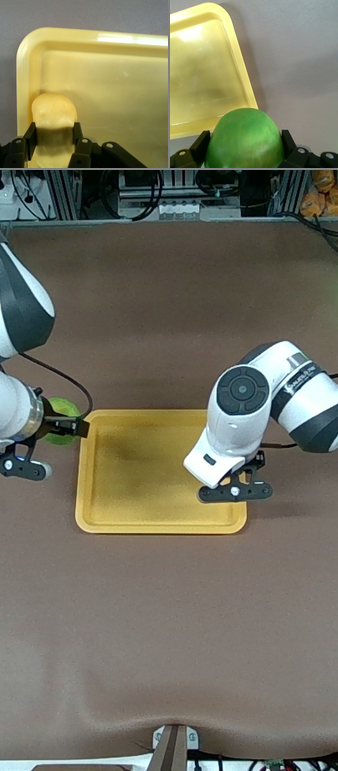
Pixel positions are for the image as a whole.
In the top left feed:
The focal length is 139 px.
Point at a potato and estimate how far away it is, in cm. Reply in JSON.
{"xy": [54, 108], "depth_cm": 14.8}
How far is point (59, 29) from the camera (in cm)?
16.7
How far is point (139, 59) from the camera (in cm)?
19.5
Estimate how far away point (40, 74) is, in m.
0.194
